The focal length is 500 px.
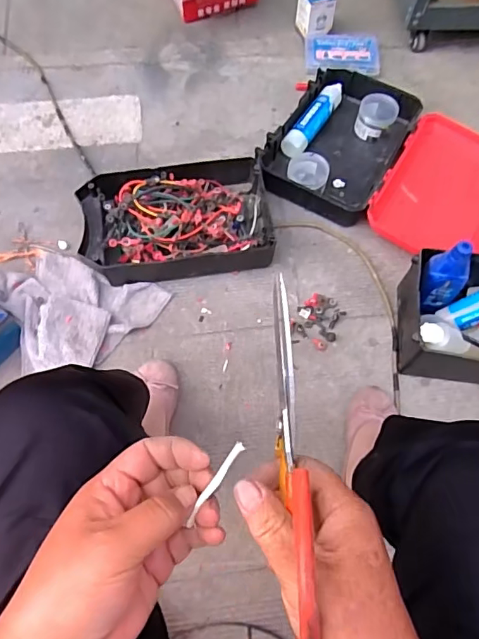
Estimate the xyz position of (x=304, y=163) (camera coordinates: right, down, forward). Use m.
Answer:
(0.137, -0.326, 1.043)

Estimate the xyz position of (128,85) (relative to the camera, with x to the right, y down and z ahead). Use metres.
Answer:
(-0.264, -0.556, 1.186)

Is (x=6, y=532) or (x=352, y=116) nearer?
(x=6, y=532)

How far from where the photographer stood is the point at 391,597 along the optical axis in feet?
0.830

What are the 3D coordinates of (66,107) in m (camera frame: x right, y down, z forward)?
(-0.399, -0.488, 1.145)

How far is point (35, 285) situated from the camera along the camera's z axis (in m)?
0.922

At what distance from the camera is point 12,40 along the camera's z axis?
1.224 meters

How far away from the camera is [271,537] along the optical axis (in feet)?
0.851

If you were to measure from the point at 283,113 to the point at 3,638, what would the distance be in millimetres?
1131

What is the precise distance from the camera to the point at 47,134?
3.640 ft

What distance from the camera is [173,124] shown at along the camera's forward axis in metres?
1.126

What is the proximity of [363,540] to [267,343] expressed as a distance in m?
0.642

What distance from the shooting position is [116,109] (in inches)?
45.12

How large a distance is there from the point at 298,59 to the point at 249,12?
0.761ft

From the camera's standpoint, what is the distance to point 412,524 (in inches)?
16.93

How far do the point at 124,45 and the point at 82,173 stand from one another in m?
0.406

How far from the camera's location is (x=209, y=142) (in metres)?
1.108

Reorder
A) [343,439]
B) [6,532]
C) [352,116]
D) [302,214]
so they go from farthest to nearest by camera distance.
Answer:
1. [352,116]
2. [302,214]
3. [343,439]
4. [6,532]

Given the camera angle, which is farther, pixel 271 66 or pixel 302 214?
pixel 271 66

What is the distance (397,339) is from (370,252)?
19.5 centimetres

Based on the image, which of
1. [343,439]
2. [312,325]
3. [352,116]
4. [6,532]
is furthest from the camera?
[352,116]

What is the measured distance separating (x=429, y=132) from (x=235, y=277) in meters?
0.565
